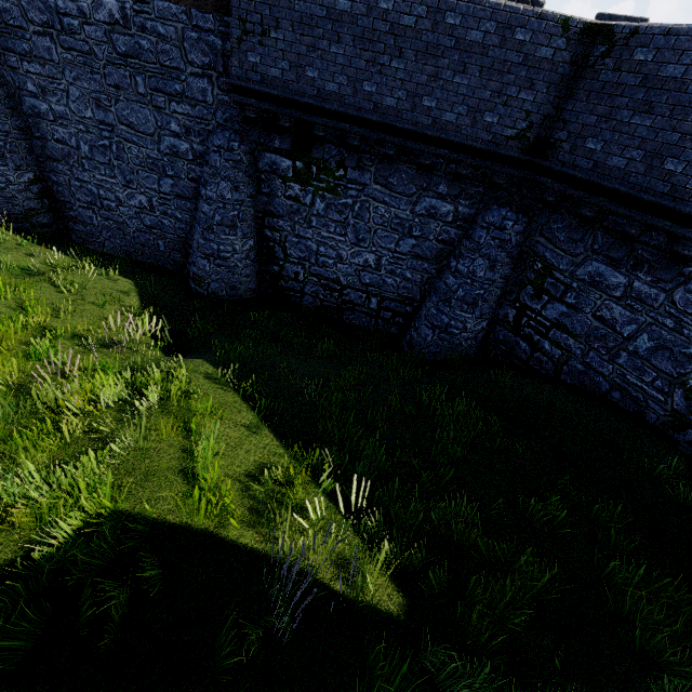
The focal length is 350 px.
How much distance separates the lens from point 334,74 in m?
8.54

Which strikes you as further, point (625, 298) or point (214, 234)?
point (214, 234)

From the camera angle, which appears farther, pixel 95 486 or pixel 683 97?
pixel 683 97

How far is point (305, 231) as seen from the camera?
11.5 metres

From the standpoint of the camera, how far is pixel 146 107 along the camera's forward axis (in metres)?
10.5

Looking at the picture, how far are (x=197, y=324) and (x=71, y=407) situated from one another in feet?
15.9

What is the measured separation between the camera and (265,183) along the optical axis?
431 inches

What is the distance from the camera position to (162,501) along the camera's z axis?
4.60 metres

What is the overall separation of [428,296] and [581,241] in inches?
164

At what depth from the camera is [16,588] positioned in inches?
132

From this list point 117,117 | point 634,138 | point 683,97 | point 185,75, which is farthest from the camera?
point 117,117

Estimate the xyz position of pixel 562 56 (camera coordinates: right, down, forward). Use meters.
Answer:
(4.62, -6.17, 7.38)

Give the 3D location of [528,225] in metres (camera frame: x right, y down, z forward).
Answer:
(4.94, -3.27, 9.39)

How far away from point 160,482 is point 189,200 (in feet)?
33.7

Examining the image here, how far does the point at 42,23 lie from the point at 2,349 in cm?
991

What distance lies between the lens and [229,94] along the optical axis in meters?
9.80

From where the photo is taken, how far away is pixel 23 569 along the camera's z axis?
3.53 m

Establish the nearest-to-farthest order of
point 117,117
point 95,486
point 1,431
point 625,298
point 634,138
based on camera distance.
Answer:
point 95,486
point 1,431
point 634,138
point 625,298
point 117,117

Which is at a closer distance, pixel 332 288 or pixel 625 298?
pixel 625 298

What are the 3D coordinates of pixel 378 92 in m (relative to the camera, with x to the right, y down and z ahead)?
(0.81, -6.25, 8.52)

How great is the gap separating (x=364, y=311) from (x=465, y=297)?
153 inches

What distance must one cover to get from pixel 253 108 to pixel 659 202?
32.0 feet

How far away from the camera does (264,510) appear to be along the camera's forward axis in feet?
16.1
